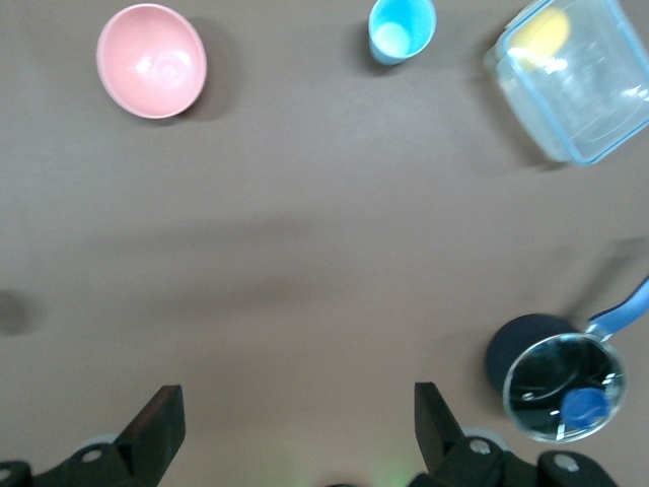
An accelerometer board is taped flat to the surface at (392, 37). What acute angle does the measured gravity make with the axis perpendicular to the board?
5 deg.
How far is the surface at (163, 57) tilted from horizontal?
11 deg.
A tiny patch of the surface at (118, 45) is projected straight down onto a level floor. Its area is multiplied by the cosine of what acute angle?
53 deg.
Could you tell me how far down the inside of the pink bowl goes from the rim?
4.2 cm.
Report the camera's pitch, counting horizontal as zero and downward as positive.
78 deg.
